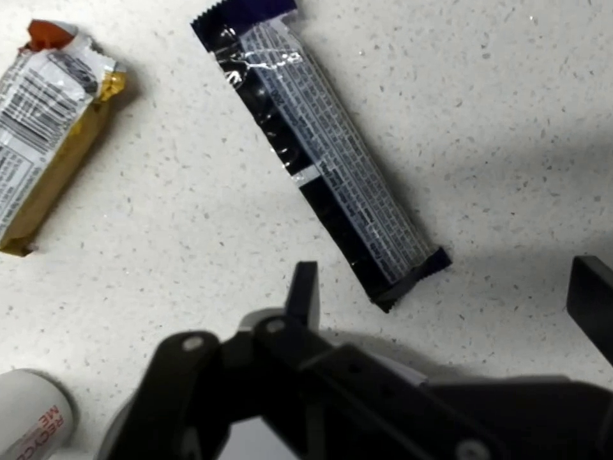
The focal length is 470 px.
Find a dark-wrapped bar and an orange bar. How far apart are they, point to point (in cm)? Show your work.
Dark-wrapped bar: pixel (332, 160), depth ≈ 21.0 cm
Orange bar: pixel (26, 144), depth ≈ 21.1 cm
Offset across the image ≈ 13.9 cm
Depth offset = 21.1 − 21.0 = 0.1 cm
Total distance = √(offset across the image² + depth offset²) = √(13.9² + 0.1²) = 13.9 cm
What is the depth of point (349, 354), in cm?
9.5
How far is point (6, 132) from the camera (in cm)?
20.9
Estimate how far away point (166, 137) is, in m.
0.232
